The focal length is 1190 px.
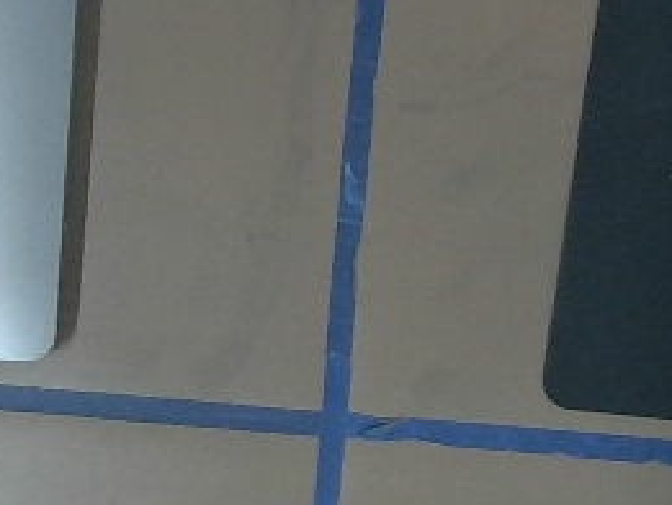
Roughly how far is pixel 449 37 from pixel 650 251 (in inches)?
4.25

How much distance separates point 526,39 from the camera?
44.2 centimetres

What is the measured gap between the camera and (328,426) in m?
0.450

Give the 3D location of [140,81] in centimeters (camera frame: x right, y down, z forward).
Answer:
(-7.2, -6.2, 44.0)

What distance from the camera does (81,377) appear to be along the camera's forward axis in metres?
0.446

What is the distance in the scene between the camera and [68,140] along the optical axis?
43.8 cm

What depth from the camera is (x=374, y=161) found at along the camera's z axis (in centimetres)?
44.4

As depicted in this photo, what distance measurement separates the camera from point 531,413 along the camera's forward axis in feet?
1.481

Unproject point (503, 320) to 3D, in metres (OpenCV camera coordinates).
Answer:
(0.063, 0.026, 0.449)

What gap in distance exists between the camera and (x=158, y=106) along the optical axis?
0.440 metres

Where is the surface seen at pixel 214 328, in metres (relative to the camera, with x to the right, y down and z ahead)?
(-0.046, 0.029, 0.446)

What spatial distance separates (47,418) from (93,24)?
0.148 metres

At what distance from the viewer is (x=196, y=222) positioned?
0.443m

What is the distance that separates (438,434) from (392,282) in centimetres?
6.1

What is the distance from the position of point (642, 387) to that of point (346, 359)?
0.112 m

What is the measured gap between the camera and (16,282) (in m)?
0.438

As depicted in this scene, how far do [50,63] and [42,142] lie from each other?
0.094 ft

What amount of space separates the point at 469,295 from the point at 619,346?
0.059 meters
